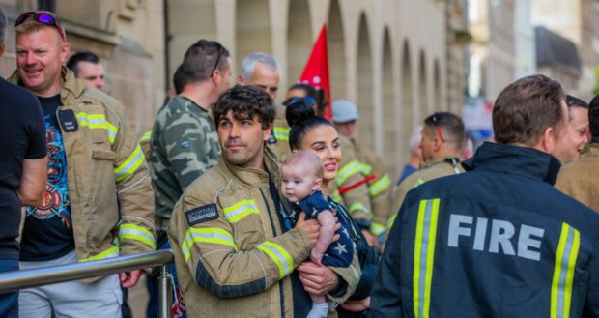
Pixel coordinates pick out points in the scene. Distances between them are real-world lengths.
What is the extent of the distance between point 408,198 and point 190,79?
334cm

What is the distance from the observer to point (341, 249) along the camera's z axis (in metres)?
6.76

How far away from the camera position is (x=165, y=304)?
6.89 m

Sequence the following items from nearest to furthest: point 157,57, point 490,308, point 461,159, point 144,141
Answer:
point 490,308 < point 144,141 < point 461,159 < point 157,57

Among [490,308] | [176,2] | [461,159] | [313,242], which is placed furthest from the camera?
[176,2]

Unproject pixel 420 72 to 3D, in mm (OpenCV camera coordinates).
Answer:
(3105, -2202, 41363)

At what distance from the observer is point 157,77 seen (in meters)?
16.1

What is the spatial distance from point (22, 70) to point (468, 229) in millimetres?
2607

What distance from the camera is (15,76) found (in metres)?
7.25

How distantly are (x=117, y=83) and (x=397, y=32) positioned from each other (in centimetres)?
2118

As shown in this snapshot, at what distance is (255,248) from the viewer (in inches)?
248

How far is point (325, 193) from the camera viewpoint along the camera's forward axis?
25.1ft

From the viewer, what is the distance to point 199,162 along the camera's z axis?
324 inches

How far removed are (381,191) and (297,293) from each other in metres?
5.91

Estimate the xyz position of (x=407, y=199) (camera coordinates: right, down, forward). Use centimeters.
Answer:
(37, 14, 556)

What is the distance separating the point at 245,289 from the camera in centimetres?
618

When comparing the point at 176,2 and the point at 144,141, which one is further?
the point at 176,2

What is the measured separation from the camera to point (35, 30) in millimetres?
7051

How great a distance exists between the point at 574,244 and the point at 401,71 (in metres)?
31.5

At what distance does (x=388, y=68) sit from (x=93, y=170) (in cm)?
2788

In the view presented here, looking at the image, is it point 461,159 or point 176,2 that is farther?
point 176,2

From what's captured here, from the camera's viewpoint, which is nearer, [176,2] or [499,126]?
[499,126]

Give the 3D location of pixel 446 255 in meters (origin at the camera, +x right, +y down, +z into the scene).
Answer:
(0.49, 0.32, 5.33)
